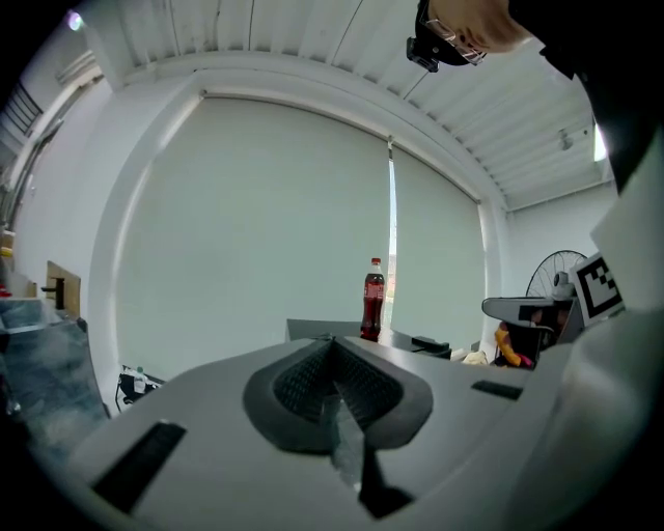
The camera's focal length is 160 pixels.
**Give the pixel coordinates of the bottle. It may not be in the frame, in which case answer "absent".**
(x=372, y=301)

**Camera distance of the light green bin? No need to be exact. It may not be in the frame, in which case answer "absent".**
absent

